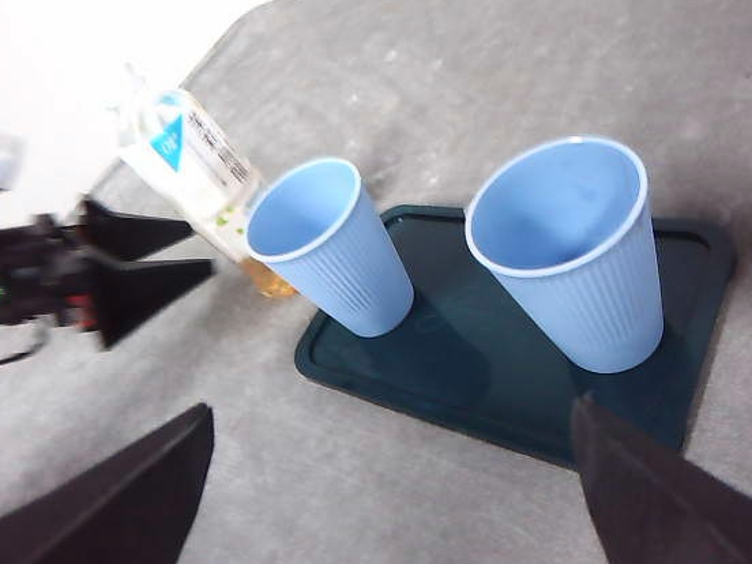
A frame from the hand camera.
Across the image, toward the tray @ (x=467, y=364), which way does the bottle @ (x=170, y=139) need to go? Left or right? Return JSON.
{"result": "right"}
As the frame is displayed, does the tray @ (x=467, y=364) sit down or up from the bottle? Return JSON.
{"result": "down"}
